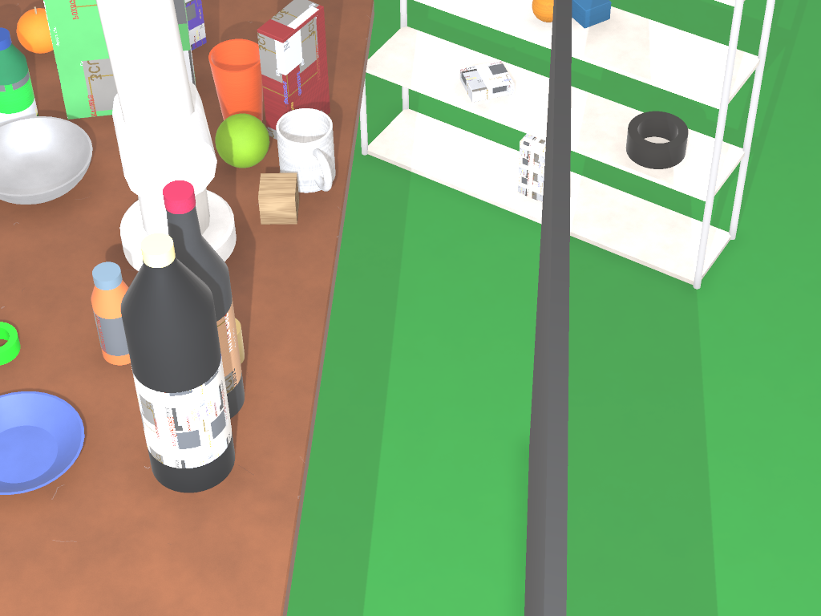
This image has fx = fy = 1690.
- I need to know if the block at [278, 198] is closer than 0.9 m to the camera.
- no
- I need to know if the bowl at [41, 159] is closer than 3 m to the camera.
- yes
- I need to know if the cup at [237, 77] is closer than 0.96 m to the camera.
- no
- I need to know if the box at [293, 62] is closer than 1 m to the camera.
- no
